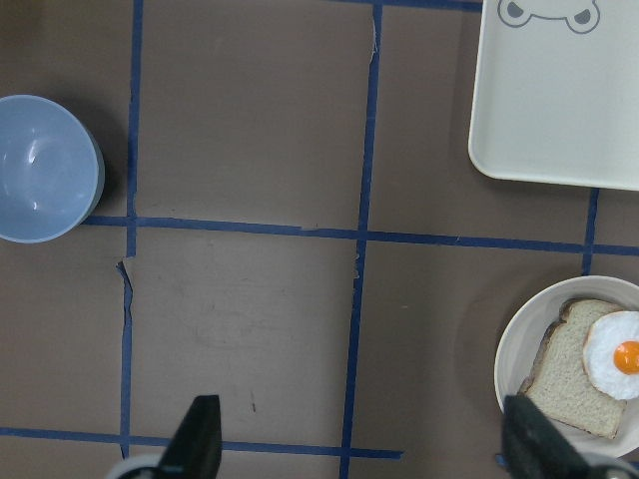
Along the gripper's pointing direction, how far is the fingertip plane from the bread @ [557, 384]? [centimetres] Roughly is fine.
31 centimetres
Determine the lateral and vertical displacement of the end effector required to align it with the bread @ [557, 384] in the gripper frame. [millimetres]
Right: 230 millimetres and down: 127 millimetres
